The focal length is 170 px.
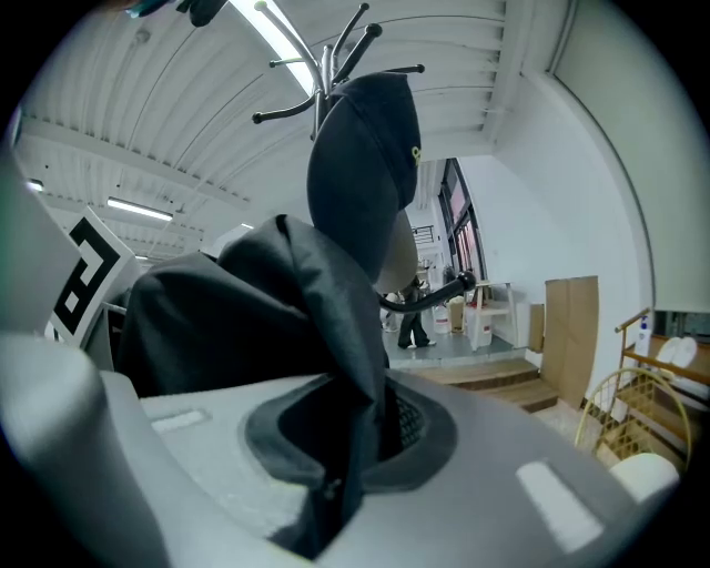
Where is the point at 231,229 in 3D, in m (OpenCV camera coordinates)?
(-2.671, -1.121, 2.979)

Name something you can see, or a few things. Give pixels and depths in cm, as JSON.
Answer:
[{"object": "cap", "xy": [361, 179], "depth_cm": 10.3}]

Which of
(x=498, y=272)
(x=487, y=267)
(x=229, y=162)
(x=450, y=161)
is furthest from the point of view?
(x=450, y=161)

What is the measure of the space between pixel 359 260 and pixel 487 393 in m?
1.81

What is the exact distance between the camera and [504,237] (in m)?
1.80

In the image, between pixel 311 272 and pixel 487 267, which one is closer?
pixel 311 272

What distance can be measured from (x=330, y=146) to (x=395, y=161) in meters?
0.05

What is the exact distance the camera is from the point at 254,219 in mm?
2823

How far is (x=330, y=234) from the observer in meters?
0.11

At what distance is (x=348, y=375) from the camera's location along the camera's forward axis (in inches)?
3.19

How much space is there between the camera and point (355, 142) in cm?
10.0

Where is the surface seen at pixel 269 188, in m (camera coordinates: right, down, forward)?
(-1.396, -1.491, 2.275)

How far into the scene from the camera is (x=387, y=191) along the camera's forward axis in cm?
11.4

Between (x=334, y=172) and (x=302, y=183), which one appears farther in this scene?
(x=302, y=183)

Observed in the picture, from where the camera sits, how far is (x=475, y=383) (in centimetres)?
117.8

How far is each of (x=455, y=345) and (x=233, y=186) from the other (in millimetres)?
3945

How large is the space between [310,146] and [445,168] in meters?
4.17

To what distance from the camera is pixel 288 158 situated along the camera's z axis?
179.0 cm
